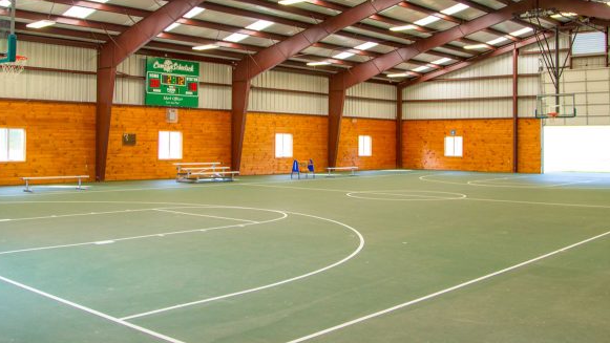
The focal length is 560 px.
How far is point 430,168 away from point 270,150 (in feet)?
43.1

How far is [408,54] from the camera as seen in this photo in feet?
111

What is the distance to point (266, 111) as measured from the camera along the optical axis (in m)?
34.9

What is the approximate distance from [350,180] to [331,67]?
33.0ft

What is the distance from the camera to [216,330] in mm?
6169

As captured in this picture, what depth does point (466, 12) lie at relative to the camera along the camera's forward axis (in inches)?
1150

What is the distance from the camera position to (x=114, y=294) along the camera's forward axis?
768 cm

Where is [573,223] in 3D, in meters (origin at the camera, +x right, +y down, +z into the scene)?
(6.77, 1.32, 14.04)

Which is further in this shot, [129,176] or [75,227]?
[129,176]

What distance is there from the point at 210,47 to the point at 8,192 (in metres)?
11.2

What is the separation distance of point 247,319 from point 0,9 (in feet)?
41.0

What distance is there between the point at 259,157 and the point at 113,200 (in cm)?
1579

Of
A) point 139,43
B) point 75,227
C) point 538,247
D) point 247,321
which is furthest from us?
point 139,43

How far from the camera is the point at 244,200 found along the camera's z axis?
777 inches

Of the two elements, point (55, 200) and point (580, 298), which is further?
point (55, 200)

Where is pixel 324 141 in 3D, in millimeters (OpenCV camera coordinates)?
(1383, -2105, 38387)

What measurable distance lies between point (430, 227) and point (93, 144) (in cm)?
1991

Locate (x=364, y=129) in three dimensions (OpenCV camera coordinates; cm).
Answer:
(440, -309, 4094)

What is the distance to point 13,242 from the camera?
11.4 metres

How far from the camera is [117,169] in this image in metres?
28.7

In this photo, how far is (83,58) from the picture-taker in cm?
2757

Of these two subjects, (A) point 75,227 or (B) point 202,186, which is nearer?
(A) point 75,227

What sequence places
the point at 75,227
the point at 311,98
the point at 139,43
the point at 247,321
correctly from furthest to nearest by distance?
the point at 311,98, the point at 139,43, the point at 75,227, the point at 247,321
